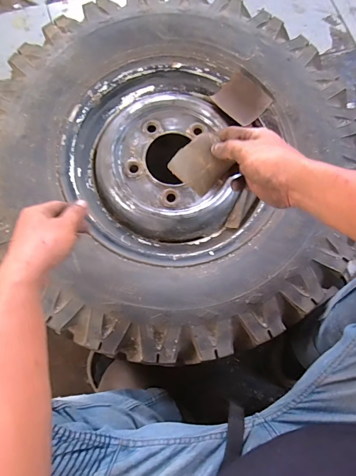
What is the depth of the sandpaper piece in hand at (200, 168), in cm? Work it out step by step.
Edges: (175, 176), (218, 136)
Actual span ≈ 7.6 cm
Span in the image = √((218 − 175)² + (176 − 136)²) = 59 px
Focal length ≈ 330 px
Distance from the camera = focal length × actual span ÷ span in the image = 330 × 7.6 ÷ 59 = 42.5 cm
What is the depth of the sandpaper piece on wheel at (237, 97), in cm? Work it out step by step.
Edges: (225, 82), (261, 115)
Actual span ≈ 10.0 cm
Span in the image = √((261 − 225)² + (115 − 82)²) = 49 px
Distance from the camera = focal length × actual span ÷ span in the image = 330 × 10.0 ÷ 49 = 67.3 cm
